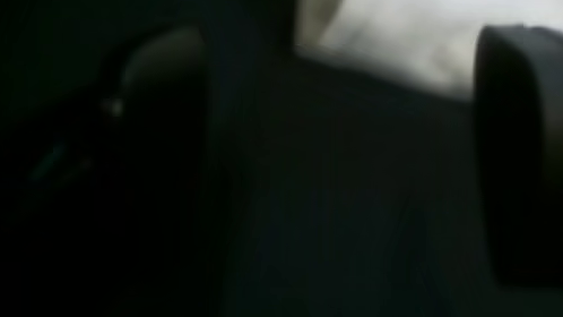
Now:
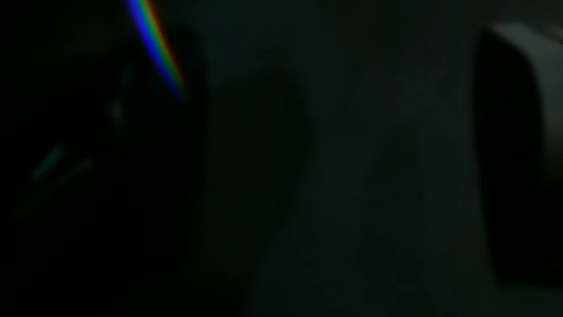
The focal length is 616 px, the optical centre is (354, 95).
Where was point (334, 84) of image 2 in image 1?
[398, 255]
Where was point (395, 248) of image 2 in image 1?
out of view
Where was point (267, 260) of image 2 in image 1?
out of view
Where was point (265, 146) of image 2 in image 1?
[351, 311]
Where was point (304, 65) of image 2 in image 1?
[374, 244]
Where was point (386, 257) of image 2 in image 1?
out of view
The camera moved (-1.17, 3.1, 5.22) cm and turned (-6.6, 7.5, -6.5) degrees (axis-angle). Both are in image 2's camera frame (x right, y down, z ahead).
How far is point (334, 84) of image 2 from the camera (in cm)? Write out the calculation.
In image 1: (398, 255)
Lens distortion: small
Without the rotation = (398, 255) rotated by (6.6, -7.5, 6.5) degrees = (303, 181)
Disparity in y = 181 - 84 = 97 px
Pixels from centre = 181 - 95 = 86 px
Depth = (focal length · move down - pixels from centre · move ahead) / disparity = (616 · 3.1 - 86 · 5.22) / 97 = (1909.6 - 448.92) / 97 = 1460.68 / 97 = 15.1 cm
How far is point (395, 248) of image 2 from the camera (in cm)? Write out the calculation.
In image 1: out of view, so can't triangulate
Estimated depth ≈ 15.7 cm
